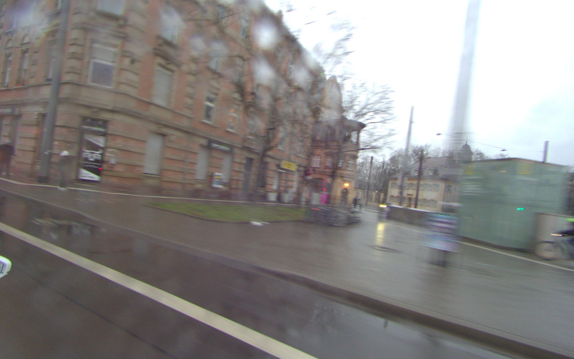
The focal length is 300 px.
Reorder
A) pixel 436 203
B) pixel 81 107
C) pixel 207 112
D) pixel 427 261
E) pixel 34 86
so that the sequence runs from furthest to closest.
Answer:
pixel 436 203 → pixel 207 112 → pixel 34 86 → pixel 81 107 → pixel 427 261

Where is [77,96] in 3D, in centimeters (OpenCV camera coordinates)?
(-1037, -429, 1450)

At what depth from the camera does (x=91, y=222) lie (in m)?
7.62

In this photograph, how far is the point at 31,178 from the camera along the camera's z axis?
15.7 meters

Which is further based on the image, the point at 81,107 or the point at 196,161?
the point at 196,161

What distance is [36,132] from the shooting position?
622 inches

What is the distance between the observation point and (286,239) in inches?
337

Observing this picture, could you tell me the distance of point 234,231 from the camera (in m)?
8.80

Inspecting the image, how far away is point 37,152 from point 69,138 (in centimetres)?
314

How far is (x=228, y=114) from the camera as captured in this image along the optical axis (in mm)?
22253

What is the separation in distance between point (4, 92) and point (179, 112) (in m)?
11.1

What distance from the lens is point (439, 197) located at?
2310 inches

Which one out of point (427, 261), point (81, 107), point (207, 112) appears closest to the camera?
point (427, 261)

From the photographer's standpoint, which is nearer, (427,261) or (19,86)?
(427,261)

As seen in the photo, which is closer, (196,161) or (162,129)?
(162,129)

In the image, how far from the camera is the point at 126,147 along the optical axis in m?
15.4

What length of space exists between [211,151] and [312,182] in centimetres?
1765

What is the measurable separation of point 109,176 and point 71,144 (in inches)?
89.5

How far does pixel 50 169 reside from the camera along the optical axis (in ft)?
48.8

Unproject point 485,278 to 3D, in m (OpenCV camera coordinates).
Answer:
(4.46, 1.97, 6.66)

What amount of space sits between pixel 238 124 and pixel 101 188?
11331mm

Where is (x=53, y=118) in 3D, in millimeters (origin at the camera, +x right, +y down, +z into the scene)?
(-10571, -2983, 13257)

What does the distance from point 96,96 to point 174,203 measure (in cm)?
678
